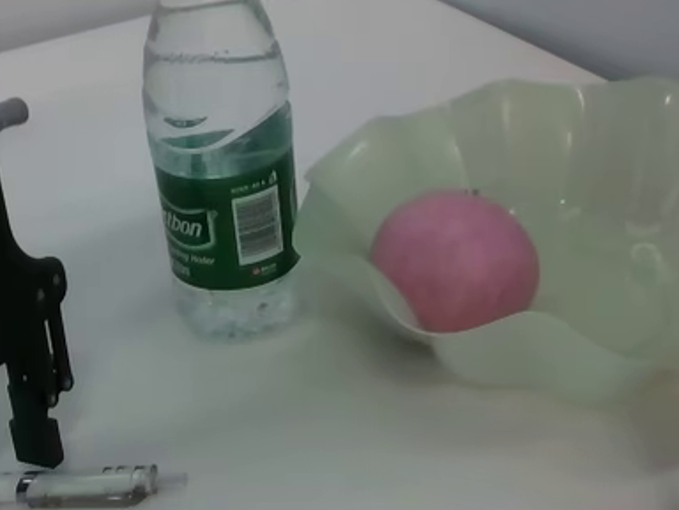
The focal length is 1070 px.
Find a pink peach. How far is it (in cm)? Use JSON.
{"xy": [455, 262], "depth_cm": 41.5}
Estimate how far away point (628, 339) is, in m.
0.439
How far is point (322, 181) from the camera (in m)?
0.476
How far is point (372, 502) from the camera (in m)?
0.384
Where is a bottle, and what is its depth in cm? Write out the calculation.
Position in the image: (216, 162)
Opposite edges: (150, 149), (292, 136)
Apparent size = sqrt((292 - 150)^2 + (149 - 136)^2) = 143 px
Actual size ≈ 5.8 cm
Depth = focal length * actual size / apparent size = 1070 * 5.8 / 143 = 43.4 cm
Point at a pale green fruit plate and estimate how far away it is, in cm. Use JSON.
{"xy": [614, 146], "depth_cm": 49.7}
